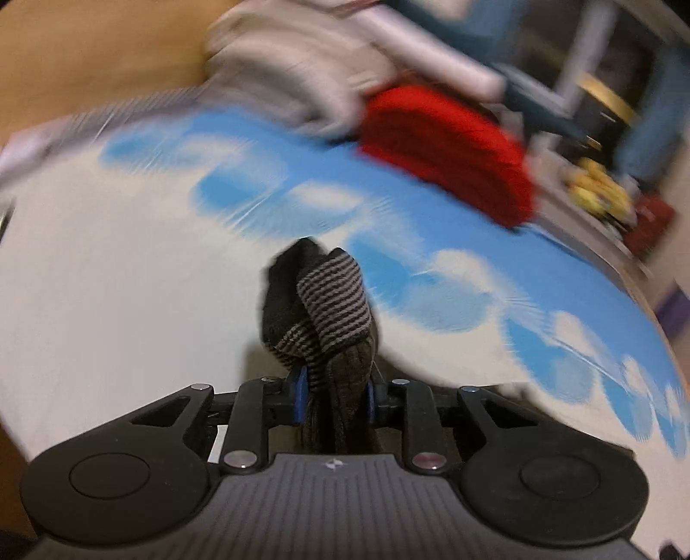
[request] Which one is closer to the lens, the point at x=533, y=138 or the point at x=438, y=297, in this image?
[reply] the point at x=438, y=297
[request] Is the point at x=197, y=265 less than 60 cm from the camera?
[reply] yes
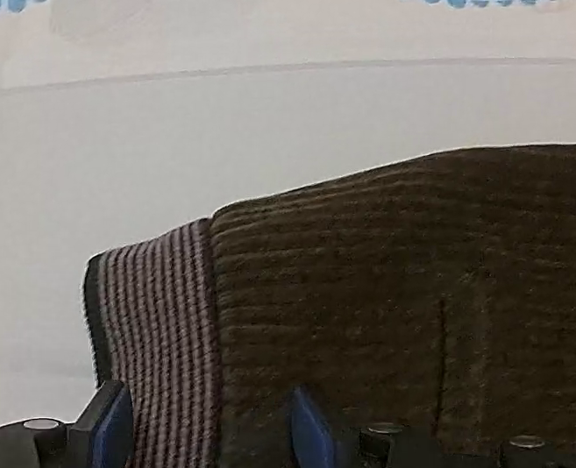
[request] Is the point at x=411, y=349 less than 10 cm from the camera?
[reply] no
